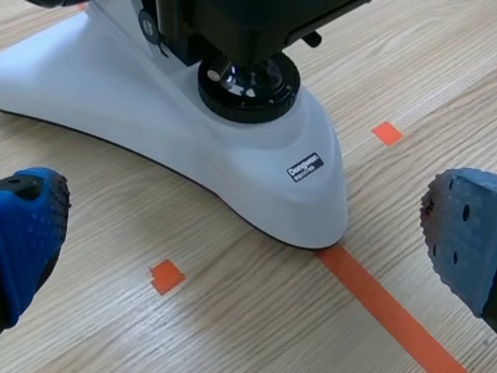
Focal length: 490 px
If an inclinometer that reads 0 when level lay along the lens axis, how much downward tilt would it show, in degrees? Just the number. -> 54
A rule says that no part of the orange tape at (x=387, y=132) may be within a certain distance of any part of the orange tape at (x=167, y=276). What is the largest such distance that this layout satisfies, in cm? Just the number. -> 20
